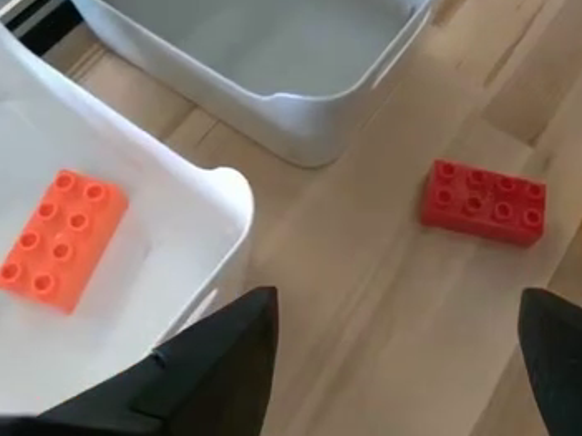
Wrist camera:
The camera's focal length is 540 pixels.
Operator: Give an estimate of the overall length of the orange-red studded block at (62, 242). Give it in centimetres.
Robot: 6.1
